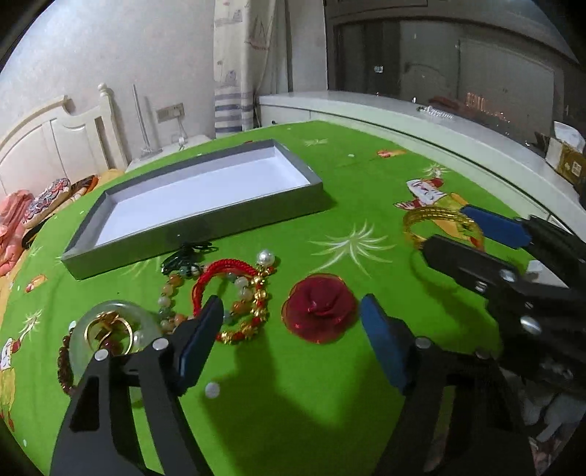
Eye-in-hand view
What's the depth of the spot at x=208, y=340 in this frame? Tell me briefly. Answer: Around 0.090 metres.
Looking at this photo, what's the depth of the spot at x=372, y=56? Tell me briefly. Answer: Roughly 0.785 metres.
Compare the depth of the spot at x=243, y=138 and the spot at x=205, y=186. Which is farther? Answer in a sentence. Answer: It would be the spot at x=243, y=138.
